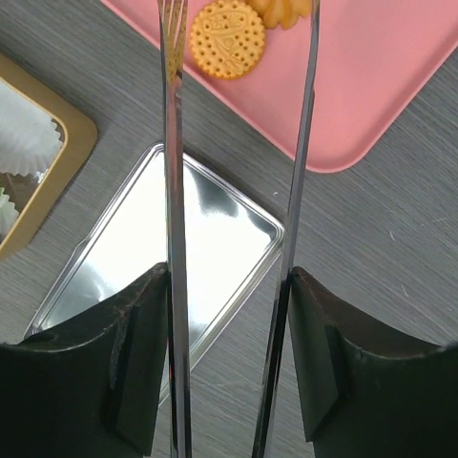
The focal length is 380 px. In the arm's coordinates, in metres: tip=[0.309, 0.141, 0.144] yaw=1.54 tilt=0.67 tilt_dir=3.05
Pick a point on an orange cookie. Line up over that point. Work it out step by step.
Orange cookie: at (228, 31)
Spot straight below the gripper: (225, 217)
Error right in the picture ≈ 0.002 m
Error up in the picture ≈ 0.122 m
Picture right, in the arm's axes = (cos(yaw), sin(yaw)) = (cos(1.54), sin(1.54)) = (0.031, 1.000)
Picture up, in the arm's axes = (-sin(yaw), cos(yaw)) = (-1.000, 0.031)
Move = error right × picture right + error up × picture up = 0.002 × (0.031, 1.000) + 0.122 × (-1.000, 0.031) = (-0.122, 0.006) m
New position = tip + move = (0.309, 0.141) + (-0.122, 0.006) = (0.187, 0.147) m
Distance to move = √((-0.122)² + 0.006²) = 0.122 m
Lined up to begin with (within 0.02 m)? 0.122 ≥ 0.02, so no
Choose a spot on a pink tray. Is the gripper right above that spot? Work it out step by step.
Pink tray: at (383, 47)
Spot straight below the gripper: (225, 217)
Error right in the picture ≈ 0.105 m
Error up in the picture ≈ 0.117 m
Picture right, in the arm's axes = (cos(yaw), sin(yaw)) = (cos(1.54), sin(1.54)) = (0.031, 1.000)
Picture up, in the arm's axes = (-sin(yaw), cos(yaw)) = (-1.000, 0.031)
Move = error right × picture right + error up × picture up = 0.105 × (0.031, 1.000) + 0.117 × (-1.000, 0.031) = (-0.114, 0.109) m
New position = tip + move = (0.309, 0.141) + (-0.114, 0.109) = (0.195, 0.250) m
Distance to move = √((-0.114)² + 0.109²) = 0.158 m
Lined up (within 0.02 m)? 0.158 ≥ 0.02, so no
